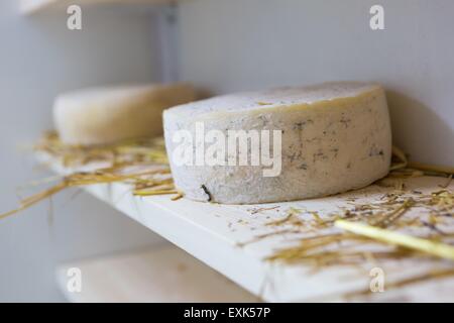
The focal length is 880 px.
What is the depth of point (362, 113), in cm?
78.9
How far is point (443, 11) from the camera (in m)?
0.792
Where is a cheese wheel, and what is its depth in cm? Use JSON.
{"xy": [307, 148], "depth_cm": 76.9}
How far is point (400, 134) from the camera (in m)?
0.875
